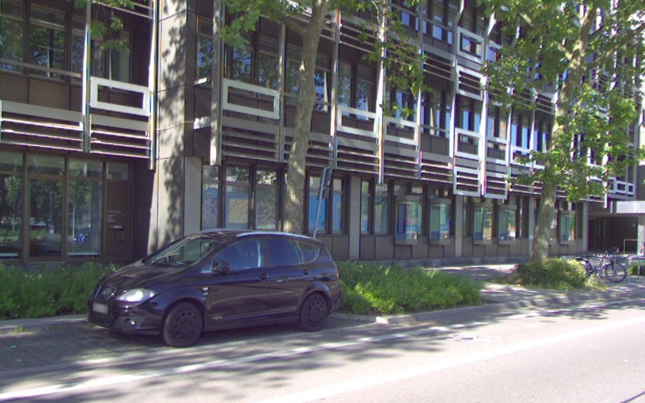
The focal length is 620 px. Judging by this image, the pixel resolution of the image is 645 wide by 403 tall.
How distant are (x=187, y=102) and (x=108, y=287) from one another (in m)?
9.88

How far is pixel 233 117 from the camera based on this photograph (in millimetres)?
17175

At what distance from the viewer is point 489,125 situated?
101 ft

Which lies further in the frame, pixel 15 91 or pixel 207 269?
pixel 15 91

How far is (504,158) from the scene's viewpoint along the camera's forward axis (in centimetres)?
2944

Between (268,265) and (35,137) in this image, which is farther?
(35,137)

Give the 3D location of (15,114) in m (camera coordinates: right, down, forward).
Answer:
(-8.29, -2.31, 15.90)

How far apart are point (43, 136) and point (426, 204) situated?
16036mm

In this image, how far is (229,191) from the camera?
1863cm

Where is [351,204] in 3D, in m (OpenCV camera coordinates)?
(0.98, 0.12, 22.77)

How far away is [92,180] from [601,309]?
1556 cm

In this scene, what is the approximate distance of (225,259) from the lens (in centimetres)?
876

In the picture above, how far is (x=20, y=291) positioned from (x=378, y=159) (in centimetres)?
1491

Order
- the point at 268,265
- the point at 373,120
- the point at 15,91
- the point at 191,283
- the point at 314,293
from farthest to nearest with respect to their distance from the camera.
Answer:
the point at 373,120, the point at 15,91, the point at 314,293, the point at 268,265, the point at 191,283

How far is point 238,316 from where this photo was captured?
8830 millimetres

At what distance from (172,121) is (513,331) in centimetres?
1097

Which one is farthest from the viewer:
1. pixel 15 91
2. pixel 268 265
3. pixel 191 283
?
pixel 15 91

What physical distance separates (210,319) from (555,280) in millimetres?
14239

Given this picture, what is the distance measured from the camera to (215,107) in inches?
657

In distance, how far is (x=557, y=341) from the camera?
978 cm

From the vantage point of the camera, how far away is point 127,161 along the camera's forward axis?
1878 centimetres

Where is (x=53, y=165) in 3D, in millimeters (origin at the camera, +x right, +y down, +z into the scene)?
(-8006, -1046, 17592)

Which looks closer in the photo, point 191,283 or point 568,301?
point 191,283
